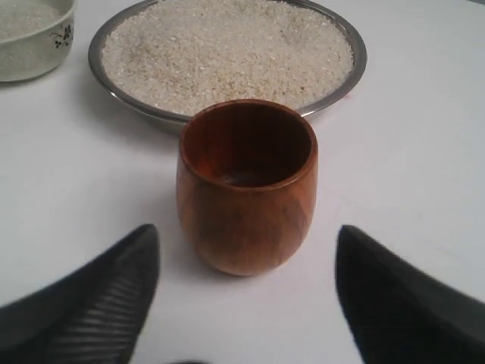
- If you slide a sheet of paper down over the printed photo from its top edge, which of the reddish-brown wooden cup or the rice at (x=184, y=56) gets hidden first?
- the rice
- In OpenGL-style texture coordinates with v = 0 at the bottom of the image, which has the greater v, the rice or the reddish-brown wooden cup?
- the rice
